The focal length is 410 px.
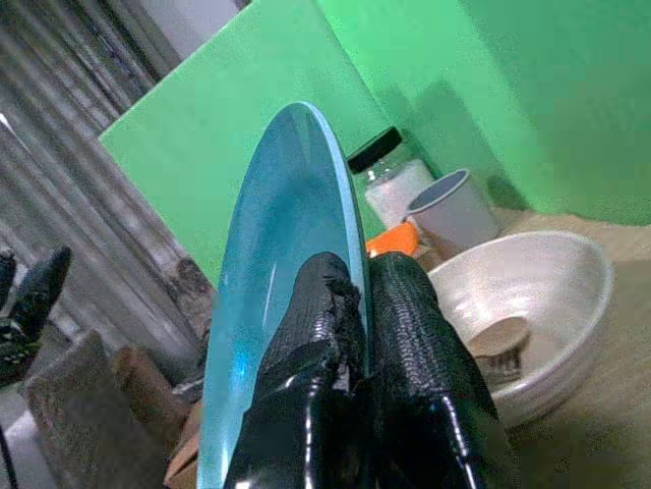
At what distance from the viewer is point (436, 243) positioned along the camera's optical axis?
0.481m

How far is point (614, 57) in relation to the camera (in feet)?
0.799

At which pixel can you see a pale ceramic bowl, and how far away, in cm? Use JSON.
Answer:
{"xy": [548, 295], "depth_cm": 28.0}

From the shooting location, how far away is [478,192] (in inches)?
18.34

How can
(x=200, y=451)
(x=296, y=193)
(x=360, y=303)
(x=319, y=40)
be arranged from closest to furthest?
(x=360, y=303) < (x=296, y=193) < (x=200, y=451) < (x=319, y=40)

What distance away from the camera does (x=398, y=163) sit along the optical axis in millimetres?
634

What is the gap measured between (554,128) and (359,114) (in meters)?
0.432

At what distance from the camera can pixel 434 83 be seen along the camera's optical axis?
467 mm

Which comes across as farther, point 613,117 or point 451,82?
point 451,82

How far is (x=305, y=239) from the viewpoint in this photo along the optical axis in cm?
19.9

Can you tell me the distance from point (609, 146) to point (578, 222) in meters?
0.109

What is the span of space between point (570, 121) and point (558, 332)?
0.162m

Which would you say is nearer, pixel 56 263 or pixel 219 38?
pixel 56 263

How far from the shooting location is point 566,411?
0.728 ft

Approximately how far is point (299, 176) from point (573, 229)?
307 mm

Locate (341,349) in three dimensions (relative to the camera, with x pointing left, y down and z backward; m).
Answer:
(-0.002, 0.016, -0.062)

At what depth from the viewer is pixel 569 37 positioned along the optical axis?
263 millimetres

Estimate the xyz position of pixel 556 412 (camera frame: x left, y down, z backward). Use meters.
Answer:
(-0.127, 0.093, -0.224)
